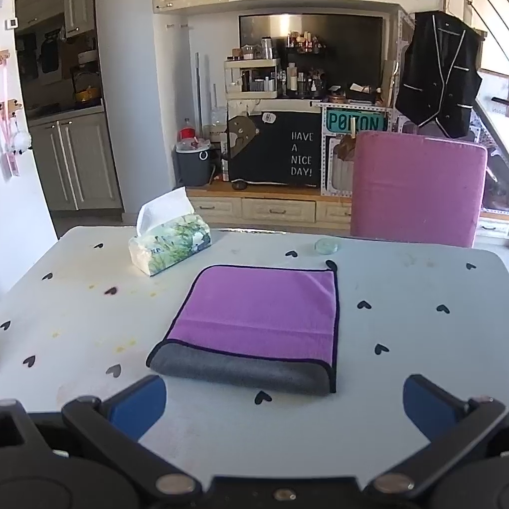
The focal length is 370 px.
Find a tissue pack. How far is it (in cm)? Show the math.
Position in the image: (184, 236)
Edges: (132, 261), (207, 224)
Size in the image = √((207 − 132)² + (261 − 224)²) = 84 px
Actual size ≈ 18.9 cm
Distance from the camera = focal length × actual size / size in the image = 370 × 18.9 / 84 = 83.2 cm
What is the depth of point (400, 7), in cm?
149.7
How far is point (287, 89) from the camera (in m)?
2.01
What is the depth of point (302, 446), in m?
0.46
